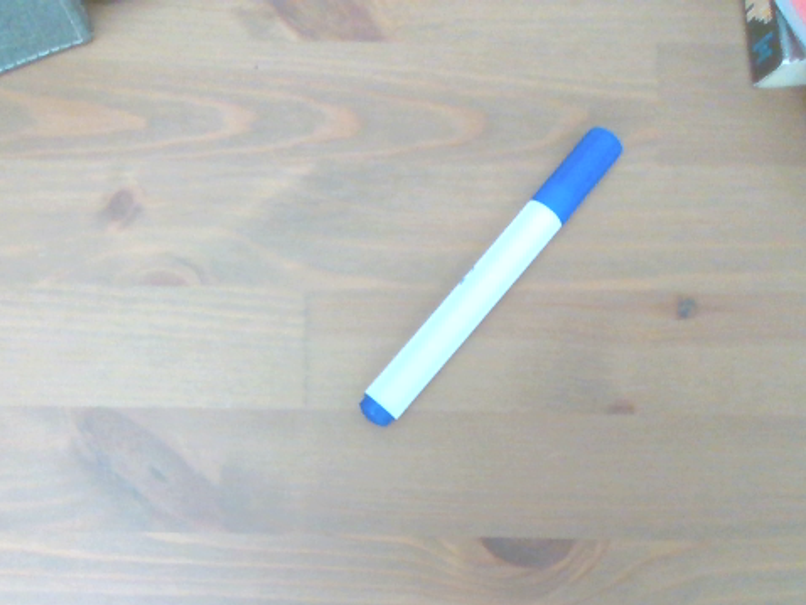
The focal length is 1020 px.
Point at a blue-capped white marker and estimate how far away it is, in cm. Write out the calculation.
Location: (592, 159)
Opposite edges: (370, 418), (613, 135)
Span in the image = √((613 − 370)² + (418 − 135)²) = 373 px
Real span ≈ 13.0 cm
Depth = focal length × real span / span in the image = 1020 × 13.0 / 373 = 35.5 cm
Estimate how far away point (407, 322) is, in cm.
37.1
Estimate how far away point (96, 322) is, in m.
0.374
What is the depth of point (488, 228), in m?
0.372
